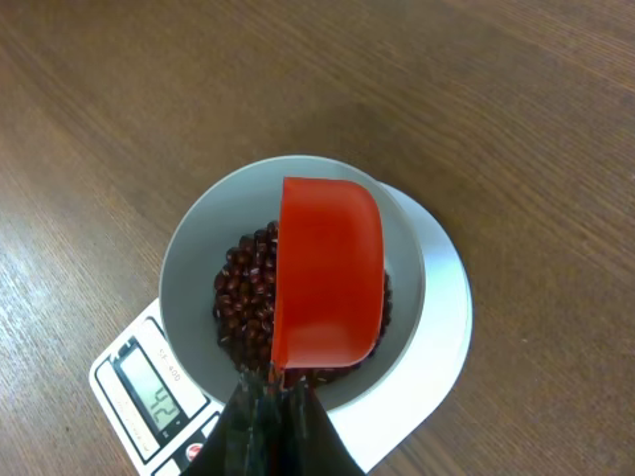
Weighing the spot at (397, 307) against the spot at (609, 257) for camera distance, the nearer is the spot at (397, 307).
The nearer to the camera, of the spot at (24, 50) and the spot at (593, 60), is the spot at (593, 60).
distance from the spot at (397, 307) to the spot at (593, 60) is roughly 23 centimetres
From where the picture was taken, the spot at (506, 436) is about 23 centimetres away.
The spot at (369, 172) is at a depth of 30 centimetres.
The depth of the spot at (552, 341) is 25 centimetres.
